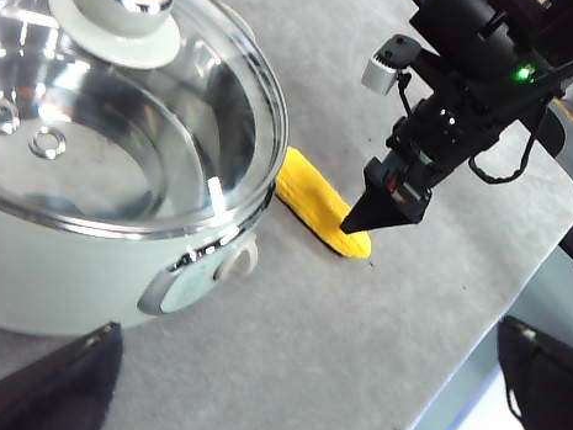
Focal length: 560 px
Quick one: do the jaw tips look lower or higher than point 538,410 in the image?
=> The jaw tips are higher in the image.
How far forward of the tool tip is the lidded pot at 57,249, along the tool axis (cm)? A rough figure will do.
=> About 13 cm.
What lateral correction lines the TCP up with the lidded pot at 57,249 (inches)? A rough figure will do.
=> Just about 5 in left.
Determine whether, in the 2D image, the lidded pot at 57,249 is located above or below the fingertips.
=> In the 2D image, the lidded pot at 57,249 is above the fingertips.
